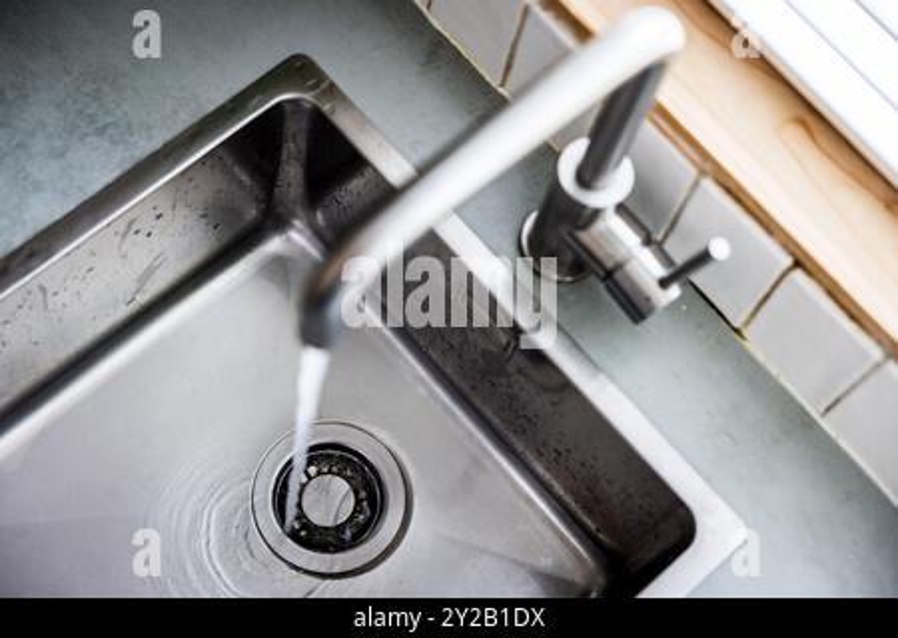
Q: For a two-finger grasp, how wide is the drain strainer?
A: About 10 centimetres
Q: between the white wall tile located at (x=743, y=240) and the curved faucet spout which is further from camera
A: The white wall tile
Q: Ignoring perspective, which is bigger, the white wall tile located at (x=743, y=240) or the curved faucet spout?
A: The curved faucet spout
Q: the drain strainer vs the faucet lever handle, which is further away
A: The drain strainer
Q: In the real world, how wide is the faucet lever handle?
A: About 1 centimetre
